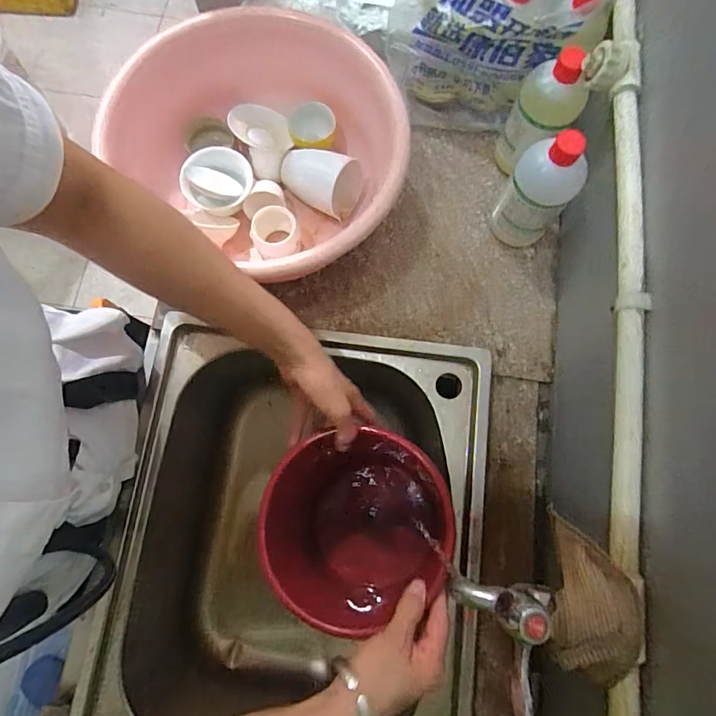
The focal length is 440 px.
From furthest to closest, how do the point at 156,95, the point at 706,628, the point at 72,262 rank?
the point at 72,262 → the point at 156,95 → the point at 706,628

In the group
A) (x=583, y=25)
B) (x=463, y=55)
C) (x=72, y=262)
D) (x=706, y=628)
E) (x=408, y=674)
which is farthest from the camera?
(x=72, y=262)

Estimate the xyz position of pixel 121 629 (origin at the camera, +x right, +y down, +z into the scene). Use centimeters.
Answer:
(-24.9, 28.6, 46.0)

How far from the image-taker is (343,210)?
57.3cm

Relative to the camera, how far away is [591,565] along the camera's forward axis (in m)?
0.33

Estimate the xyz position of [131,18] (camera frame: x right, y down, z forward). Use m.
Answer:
(-0.754, -1.132, 1.458)

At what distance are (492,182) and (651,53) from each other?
20.2 centimetres

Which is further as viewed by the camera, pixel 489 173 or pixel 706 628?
pixel 489 173

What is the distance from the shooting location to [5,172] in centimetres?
21.6

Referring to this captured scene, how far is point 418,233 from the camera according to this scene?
569mm

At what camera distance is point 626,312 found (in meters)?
0.38

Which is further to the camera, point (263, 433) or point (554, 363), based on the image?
point (263, 433)

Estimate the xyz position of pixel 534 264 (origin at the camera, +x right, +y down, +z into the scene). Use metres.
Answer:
(0.228, -0.120, 0.565)

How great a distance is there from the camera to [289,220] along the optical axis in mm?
528

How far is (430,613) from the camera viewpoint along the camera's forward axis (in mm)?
387

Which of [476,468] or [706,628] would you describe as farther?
[476,468]

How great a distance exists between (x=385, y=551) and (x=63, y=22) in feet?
6.46

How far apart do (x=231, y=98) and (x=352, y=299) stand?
1.054 feet

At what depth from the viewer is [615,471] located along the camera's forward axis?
363mm

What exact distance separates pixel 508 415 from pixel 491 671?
0.27 metres

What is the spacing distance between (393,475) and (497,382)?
186mm

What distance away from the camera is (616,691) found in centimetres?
31.6

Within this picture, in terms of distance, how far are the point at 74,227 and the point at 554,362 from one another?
0.51m
